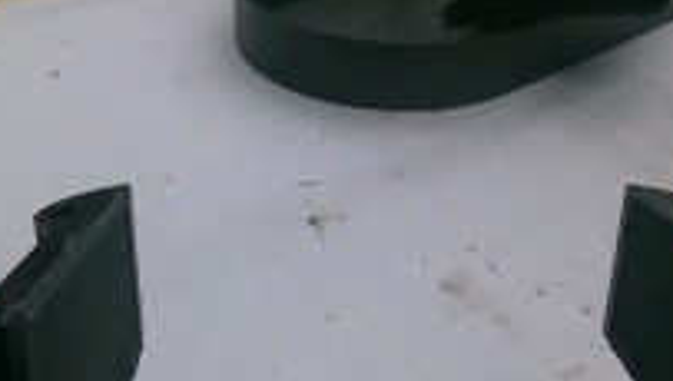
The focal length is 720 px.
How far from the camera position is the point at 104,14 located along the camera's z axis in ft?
1.21

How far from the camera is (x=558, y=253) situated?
229 millimetres

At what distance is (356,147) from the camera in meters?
0.28

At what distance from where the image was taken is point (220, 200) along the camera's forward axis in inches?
9.66

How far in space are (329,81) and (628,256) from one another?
0.657ft

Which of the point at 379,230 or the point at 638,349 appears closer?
the point at 638,349

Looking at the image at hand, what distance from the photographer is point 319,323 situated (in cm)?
20.2

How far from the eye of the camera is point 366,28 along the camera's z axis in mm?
358

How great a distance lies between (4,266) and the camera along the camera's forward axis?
21.5 cm

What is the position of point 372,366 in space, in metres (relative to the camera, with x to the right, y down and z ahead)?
(0.010, 0.047, 0.190)

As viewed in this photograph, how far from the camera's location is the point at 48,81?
31.0cm

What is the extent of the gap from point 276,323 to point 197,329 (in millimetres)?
22

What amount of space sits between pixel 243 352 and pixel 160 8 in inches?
9.47

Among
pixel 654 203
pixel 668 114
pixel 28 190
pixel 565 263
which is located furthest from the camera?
pixel 668 114

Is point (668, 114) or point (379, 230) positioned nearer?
point (379, 230)

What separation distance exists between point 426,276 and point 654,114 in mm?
144

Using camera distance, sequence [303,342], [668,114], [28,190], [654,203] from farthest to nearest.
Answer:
[668,114] > [28,190] > [303,342] > [654,203]

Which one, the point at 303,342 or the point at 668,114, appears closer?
the point at 303,342

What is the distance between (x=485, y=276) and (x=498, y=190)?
0.151 feet

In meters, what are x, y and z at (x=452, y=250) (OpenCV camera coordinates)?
(0.036, 0.019, 0.228)

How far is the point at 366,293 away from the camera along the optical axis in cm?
21.1

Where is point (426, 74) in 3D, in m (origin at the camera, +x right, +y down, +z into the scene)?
(0.035, -0.045, 0.287)

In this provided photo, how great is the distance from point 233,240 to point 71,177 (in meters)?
0.07
